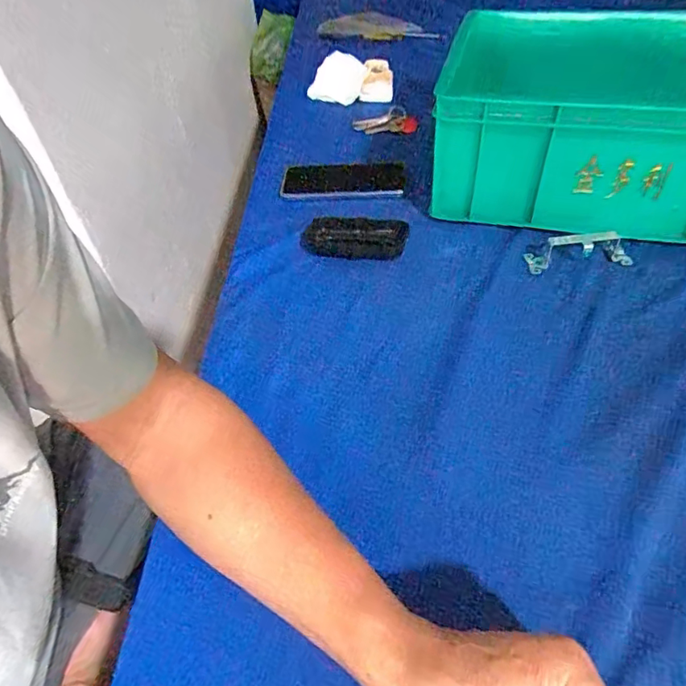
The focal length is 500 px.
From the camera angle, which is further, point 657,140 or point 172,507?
point 657,140

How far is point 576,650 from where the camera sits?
233mm

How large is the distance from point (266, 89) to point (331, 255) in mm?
1157

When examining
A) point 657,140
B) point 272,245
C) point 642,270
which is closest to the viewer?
point 657,140

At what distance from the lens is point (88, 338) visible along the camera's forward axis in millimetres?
285

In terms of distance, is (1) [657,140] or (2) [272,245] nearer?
(1) [657,140]

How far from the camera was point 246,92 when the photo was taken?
1587 mm

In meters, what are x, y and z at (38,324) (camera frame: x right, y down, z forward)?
(-0.158, -0.010, 0.262)

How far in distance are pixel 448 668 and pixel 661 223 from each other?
0.507 metres

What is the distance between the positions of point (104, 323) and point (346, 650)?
22.5cm

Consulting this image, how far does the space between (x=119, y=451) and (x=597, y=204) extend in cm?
52.5

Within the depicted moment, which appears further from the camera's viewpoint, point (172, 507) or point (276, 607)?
point (172, 507)

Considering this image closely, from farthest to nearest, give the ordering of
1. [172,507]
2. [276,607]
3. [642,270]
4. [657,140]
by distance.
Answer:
[642,270], [657,140], [172,507], [276,607]

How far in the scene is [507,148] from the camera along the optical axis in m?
0.542

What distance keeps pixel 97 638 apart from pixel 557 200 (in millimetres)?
637

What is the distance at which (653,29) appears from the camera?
0.656 m

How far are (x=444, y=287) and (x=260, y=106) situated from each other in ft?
4.175

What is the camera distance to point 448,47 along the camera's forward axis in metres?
1.021

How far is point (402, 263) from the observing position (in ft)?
1.837

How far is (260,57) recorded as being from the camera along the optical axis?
59.91 inches

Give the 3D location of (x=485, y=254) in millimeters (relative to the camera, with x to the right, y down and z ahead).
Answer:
(159, -99, 560)

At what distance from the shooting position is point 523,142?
520mm

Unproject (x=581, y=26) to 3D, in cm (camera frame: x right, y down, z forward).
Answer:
(32.7, -43.3, 69.1)
